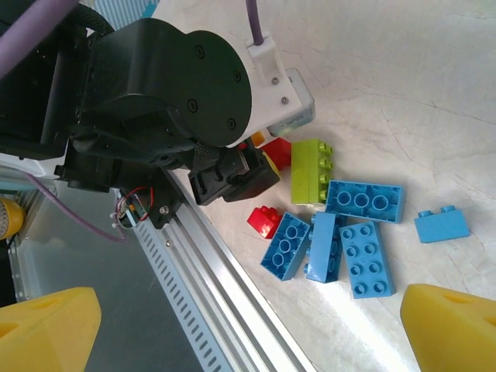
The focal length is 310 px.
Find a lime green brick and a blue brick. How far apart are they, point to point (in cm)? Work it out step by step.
Lime green brick: at (311, 155), depth: about 29.9 cm
Blue brick: at (370, 278), depth: about 26.0 cm
Difference across the image: about 11.8 cm
Depth difference = 29.9 - 26.0 = 3.9 cm
Distance = sqrt(difference across the image^2 + depth difference^2) = sqrt(11.8^2 + 3.9^2) = 12.4 cm
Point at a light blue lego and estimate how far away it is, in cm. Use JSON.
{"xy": [446, 225], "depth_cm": 22.3}
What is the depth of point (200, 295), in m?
0.40
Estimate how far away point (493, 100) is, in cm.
24.3
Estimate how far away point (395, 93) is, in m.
0.29
